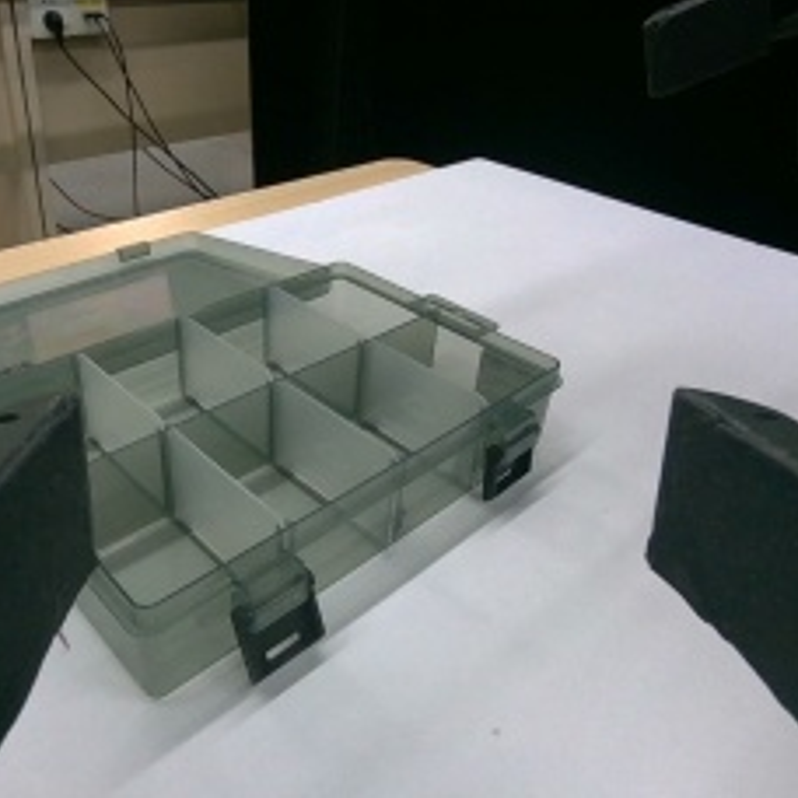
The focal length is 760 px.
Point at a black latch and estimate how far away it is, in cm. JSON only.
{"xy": [274, 614], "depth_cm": 21.4}
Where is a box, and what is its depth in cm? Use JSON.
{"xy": [313, 404], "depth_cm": 27.6}
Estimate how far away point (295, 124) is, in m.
1.344
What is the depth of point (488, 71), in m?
1.118
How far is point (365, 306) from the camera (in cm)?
36.2
